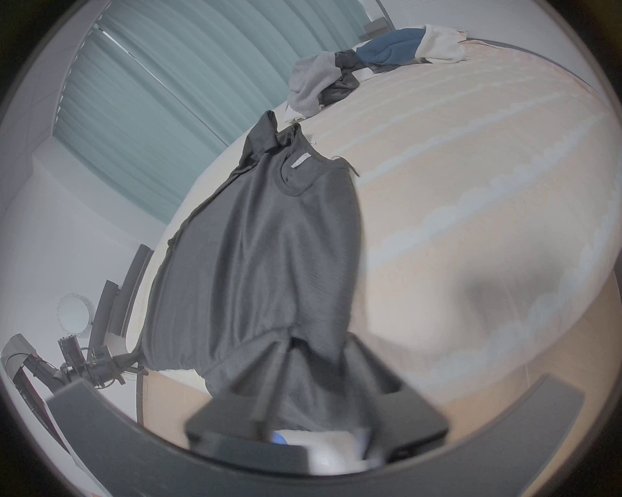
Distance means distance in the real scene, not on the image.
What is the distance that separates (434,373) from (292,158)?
0.921 ft

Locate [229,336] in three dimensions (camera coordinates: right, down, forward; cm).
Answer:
(-7.8, 8.4, 14.0)

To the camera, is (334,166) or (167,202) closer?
(334,166)

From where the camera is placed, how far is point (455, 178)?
89 millimetres

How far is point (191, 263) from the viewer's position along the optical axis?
0.276 m

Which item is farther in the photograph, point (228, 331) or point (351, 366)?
point (228, 331)

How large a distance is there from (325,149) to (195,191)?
2.988 feet

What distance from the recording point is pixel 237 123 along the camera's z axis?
1206mm

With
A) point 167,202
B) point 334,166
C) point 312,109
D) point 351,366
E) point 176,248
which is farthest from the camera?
point 167,202

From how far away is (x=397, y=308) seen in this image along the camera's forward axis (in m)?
0.079

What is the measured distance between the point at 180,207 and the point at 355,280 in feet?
4.046

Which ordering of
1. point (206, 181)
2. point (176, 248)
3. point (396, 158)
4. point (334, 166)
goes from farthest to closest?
1. point (206, 181)
2. point (176, 248)
3. point (334, 166)
4. point (396, 158)

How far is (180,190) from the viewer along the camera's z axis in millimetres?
1641

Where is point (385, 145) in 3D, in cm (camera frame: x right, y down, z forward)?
(7.6, -10.5, 14.5)

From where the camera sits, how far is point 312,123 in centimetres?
29.1

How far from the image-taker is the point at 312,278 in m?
0.113

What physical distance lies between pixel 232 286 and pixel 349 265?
12.9cm

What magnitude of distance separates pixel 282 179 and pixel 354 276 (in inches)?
6.81

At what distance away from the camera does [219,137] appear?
1276 millimetres

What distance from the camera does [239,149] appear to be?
62.8 centimetres

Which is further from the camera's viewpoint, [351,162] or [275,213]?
[275,213]

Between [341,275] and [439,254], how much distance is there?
0.190 ft

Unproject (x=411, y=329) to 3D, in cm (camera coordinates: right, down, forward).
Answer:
(5.0, 4.0, 7.0)
